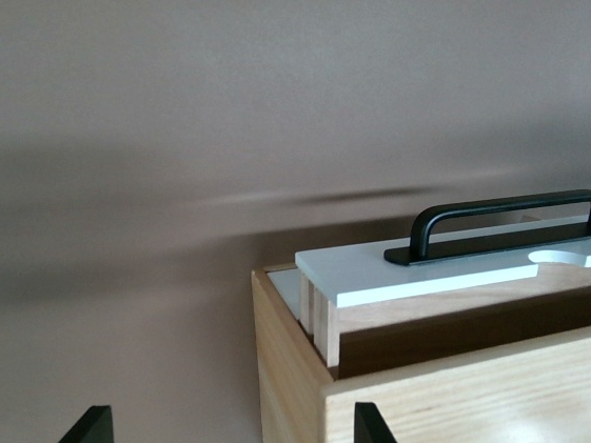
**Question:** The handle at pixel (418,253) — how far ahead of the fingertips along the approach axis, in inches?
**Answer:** 4.7in

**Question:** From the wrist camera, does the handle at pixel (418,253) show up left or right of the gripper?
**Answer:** right

